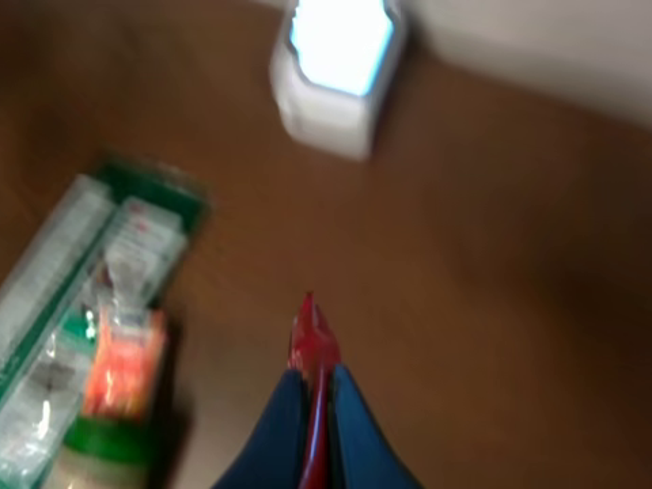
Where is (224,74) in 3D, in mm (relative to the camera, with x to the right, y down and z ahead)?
(-111, -187, 478)

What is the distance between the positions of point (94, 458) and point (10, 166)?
337 millimetres

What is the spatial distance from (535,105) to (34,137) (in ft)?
1.72

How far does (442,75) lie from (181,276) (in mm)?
326

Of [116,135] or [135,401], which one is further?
[116,135]

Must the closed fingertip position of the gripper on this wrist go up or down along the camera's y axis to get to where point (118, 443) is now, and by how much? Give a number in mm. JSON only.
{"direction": "down", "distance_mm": 108}

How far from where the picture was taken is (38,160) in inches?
18.08

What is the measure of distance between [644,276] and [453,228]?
15.5 cm

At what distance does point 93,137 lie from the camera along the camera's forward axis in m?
0.46

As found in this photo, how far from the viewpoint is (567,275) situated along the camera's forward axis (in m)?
0.37

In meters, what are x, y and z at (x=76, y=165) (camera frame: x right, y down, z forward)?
(-0.263, -0.084, 0.453)

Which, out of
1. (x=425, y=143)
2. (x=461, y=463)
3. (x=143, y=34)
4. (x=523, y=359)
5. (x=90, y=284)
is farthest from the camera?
(x=143, y=34)

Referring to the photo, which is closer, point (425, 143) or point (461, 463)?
point (461, 463)

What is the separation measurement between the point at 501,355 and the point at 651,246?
0.518ft

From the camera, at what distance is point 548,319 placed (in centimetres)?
35.9

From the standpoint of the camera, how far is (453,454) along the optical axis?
1.087ft

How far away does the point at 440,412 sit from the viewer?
0.34 metres

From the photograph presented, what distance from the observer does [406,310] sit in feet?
1.22

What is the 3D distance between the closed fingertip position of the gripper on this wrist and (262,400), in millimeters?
281

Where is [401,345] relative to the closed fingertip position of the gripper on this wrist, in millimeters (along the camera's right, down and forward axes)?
(65, 48, 267)

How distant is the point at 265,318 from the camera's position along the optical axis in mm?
378

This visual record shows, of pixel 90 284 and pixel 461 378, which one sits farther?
pixel 90 284

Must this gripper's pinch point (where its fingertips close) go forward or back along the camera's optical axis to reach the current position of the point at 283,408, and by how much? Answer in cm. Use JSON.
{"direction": "back", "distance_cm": 1.8}

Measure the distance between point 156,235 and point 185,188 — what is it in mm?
57

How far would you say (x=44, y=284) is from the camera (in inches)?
15.38

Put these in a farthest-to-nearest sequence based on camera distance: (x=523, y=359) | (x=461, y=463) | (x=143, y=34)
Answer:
(x=143, y=34) > (x=523, y=359) > (x=461, y=463)

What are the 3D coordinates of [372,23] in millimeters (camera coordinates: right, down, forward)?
(40, -190, 378)
